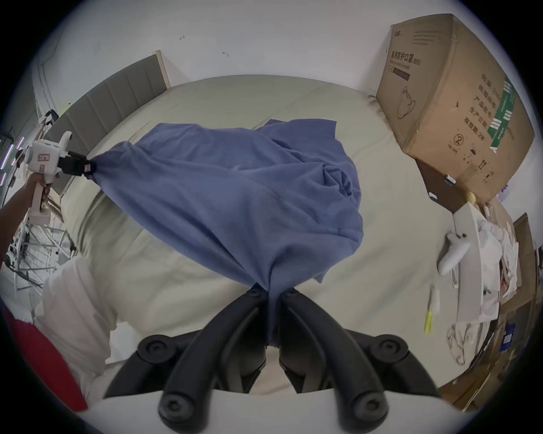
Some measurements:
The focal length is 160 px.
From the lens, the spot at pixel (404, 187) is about 11 in away.
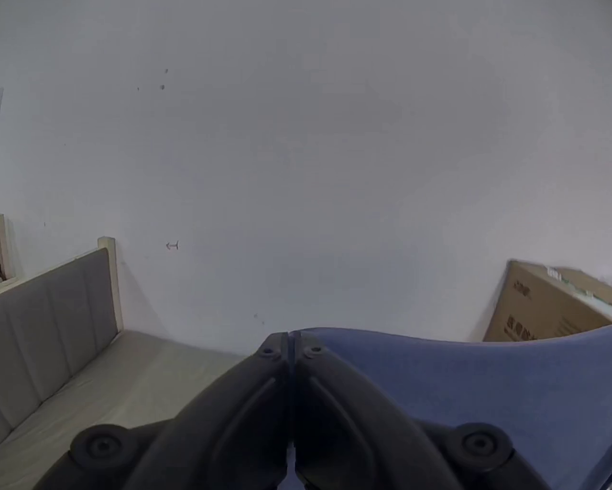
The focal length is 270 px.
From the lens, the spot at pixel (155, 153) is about 31 in away.
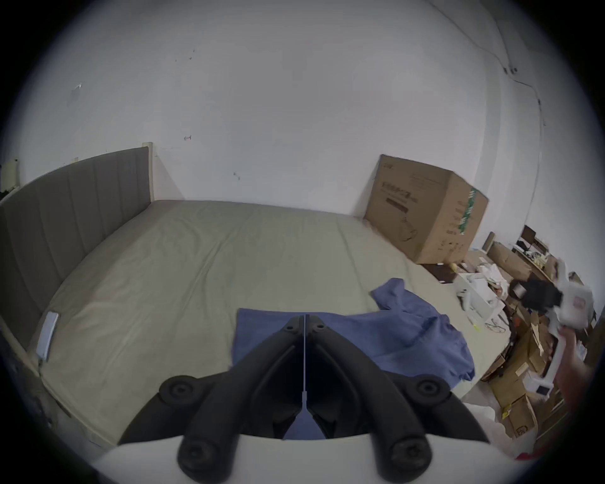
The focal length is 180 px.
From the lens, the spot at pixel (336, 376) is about 2 in away.
